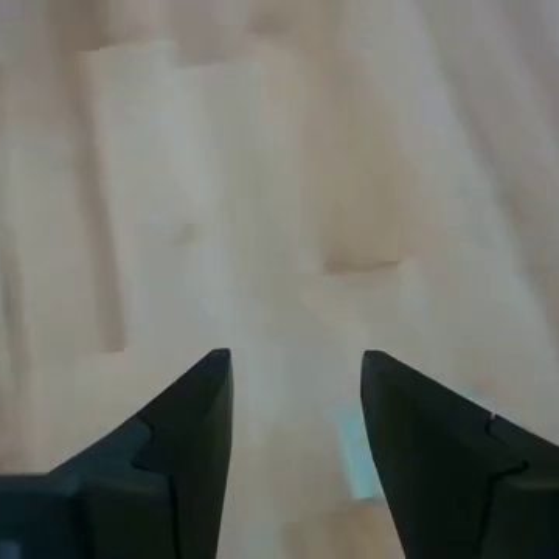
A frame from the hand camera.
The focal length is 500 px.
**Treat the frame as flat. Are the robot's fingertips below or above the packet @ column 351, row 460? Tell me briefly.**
The robot's fingertips appear above the packet @ column 351, row 460 in the frame.

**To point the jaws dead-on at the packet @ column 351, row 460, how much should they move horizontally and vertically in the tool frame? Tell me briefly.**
Shift 0.029 m right and 0.079 m down.

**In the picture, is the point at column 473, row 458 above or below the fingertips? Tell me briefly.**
The point at column 473, row 458 appears below the fingertips in the picture.

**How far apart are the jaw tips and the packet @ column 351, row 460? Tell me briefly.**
I estimate 0.108 m.

